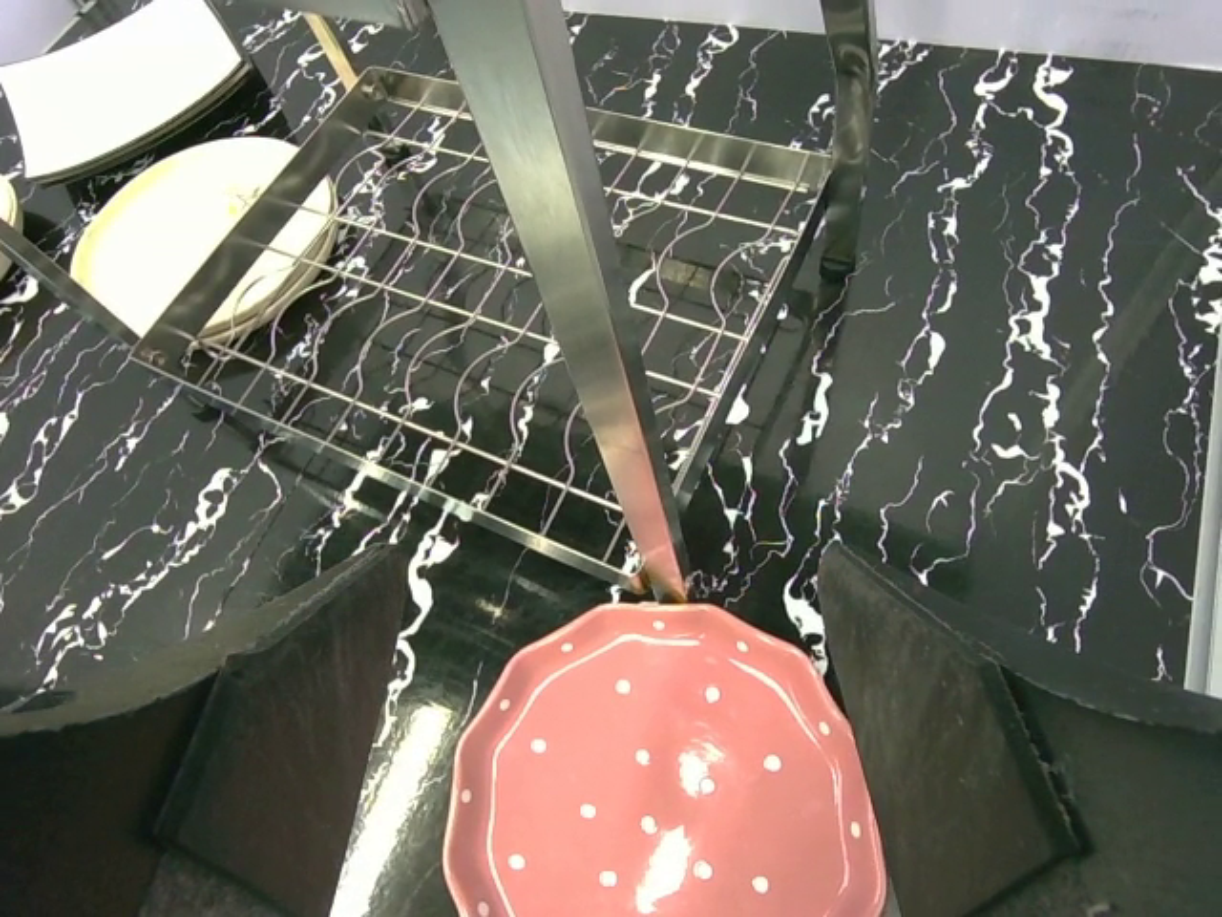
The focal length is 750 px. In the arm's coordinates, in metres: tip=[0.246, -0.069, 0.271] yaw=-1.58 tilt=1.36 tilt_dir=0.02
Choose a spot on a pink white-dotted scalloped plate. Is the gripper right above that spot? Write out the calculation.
Pink white-dotted scalloped plate: pixel (655, 763)
Spot straight below the gripper: (683, 734)
Gap right in the image ≈ -0.014 m
Gap up in the image ≈ -0.012 m
Image right, in the arm's axes = (cos(yaw), sin(yaw)) = (cos(-1.58), sin(-1.58)) = (-0.009, -1.000)
Image up, in the arm's axes = (-sin(yaw), cos(yaw)) = (1.000, -0.009)
Move = gap right × image right + gap up × image up = -0.014 × (-0.009, -1.000) + (-0.012) × (1.000, -0.009) = (-0.012, 0.014) m
New position = tip + move = (0.246, -0.069) + (-0.012, 0.014) = (0.234, -0.055) m
Length of the move = √((-0.012)² + 0.014²) = 0.018 m
Lined up (within 0.02 m)? 0.018 < 0.02, so yes
